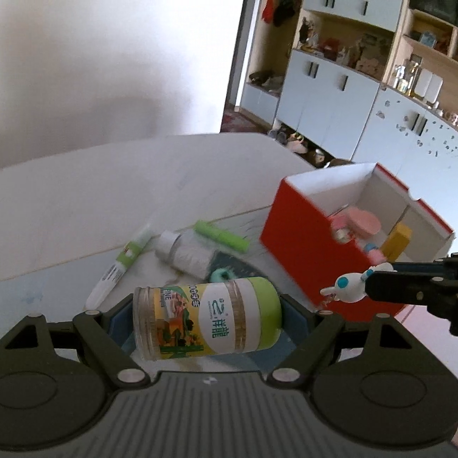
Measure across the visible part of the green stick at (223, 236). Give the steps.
Physical size: about 7.9 cm
Opposite edges: (195, 224), (248, 248)
Size in pixels = sqrt((248 - 195)^2 + (248 - 224)^2) = 58 px
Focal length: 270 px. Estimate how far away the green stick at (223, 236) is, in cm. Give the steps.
Depth = focal length * physical size / size in pixels = 270 * 7.9 / 58 = 36.8 cm
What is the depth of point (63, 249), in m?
0.309
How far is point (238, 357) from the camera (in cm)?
24.9
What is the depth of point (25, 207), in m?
0.349
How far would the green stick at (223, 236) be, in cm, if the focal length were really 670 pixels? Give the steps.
Depth = focal length * physical size / size in pixels = 670 * 7.9 / 58 = 91.3 cm
